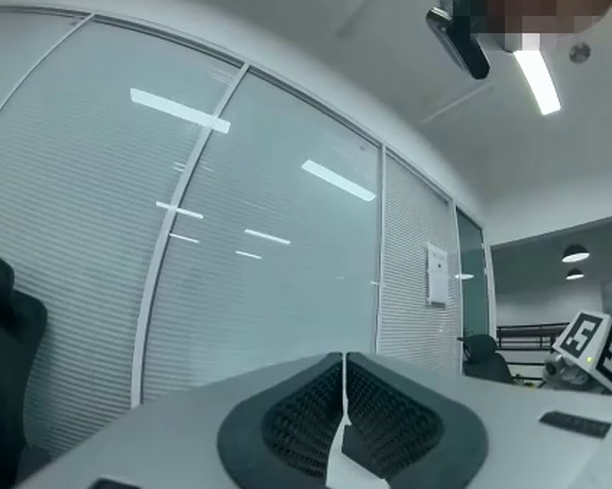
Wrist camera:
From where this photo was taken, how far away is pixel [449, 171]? Approximately 2076mm.
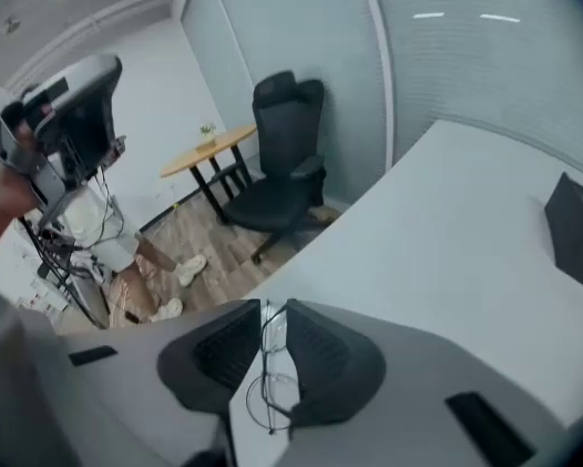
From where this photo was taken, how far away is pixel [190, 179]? Approximately 2165mm.
